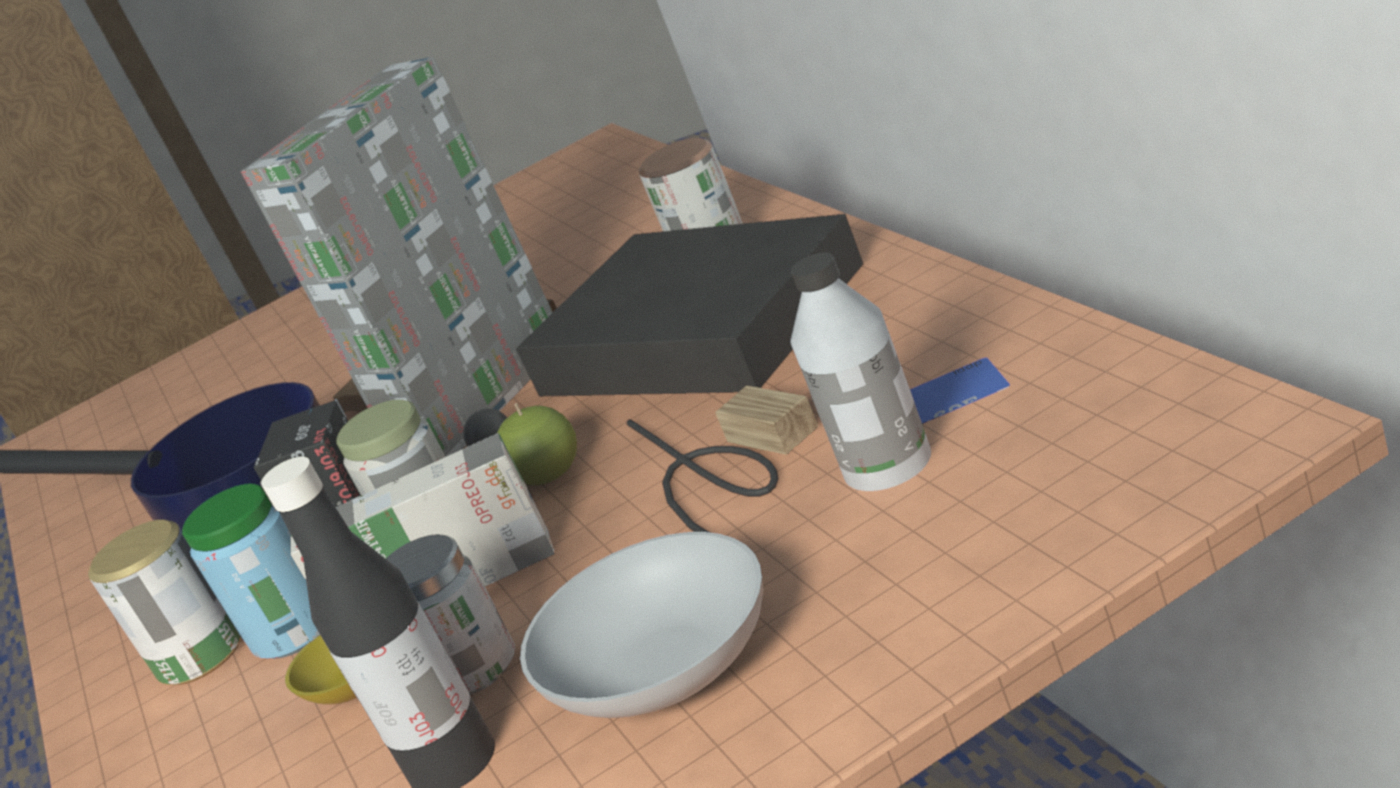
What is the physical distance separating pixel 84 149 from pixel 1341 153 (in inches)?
92.34

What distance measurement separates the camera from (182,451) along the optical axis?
1.483 metres

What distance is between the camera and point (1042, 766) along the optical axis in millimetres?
2057

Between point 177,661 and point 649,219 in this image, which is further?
point 649,219

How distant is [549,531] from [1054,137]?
552 mm

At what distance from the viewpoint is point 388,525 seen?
47.29 inches

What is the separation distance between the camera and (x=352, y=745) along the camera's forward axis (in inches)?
44.24

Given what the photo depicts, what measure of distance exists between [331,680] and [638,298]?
0.444 m

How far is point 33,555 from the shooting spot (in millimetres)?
1601

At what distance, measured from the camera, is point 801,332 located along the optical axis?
3.664 feet

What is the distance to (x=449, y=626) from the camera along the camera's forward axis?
1093 mm

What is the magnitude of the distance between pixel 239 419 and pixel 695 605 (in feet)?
1.924

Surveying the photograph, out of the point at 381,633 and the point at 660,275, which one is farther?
the point at 660,275

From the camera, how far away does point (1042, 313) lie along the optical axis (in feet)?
4.211

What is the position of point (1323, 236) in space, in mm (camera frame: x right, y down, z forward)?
(441, -111, 1176)

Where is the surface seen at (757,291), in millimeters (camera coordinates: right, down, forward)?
(48, -85, 1380)

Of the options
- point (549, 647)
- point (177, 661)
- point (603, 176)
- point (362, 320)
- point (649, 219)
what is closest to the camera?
point (549, 647)
